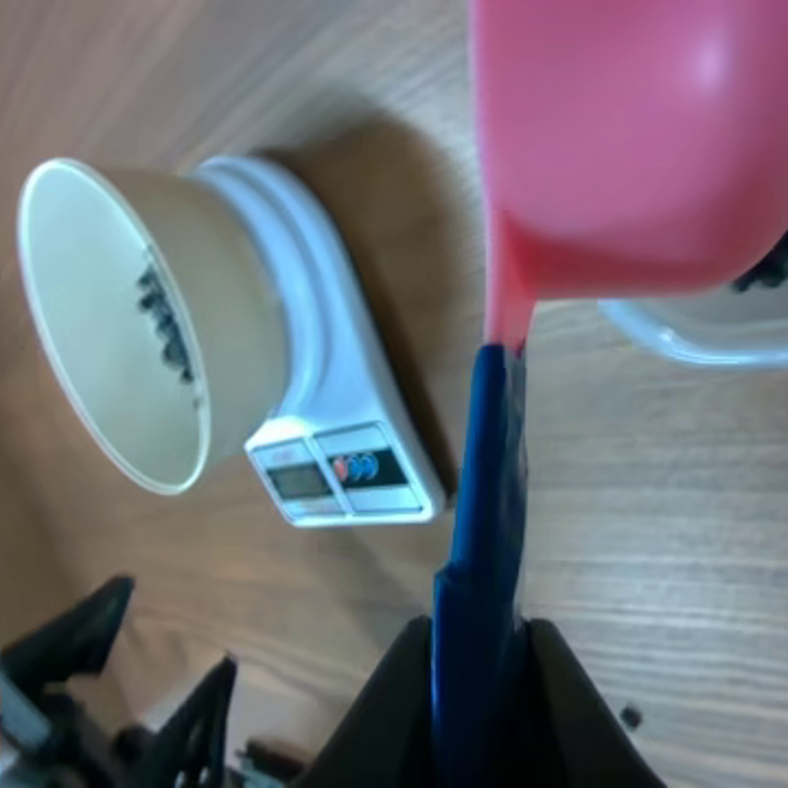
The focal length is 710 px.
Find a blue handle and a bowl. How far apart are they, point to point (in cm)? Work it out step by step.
Blue handle: pixel (480, 649), depth ≈ 7.2 cm
Bowl: pixel (182, 419), depth ≈ 41.3 cm
Difference across the image ≈ 17.6 cm
Depth difference = 41.3 - 7.2 = 34.1 cm
Total distance = sqrt(difference across the image^2 + depth difference^2) = sqrt(17.6^2 + 34.1^2) = 38.4 cm
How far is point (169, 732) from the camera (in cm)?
37.5
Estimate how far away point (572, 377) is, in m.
0.308
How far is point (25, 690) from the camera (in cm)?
40.3
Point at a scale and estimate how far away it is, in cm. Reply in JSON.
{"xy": [340, 458], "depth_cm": 40.3}
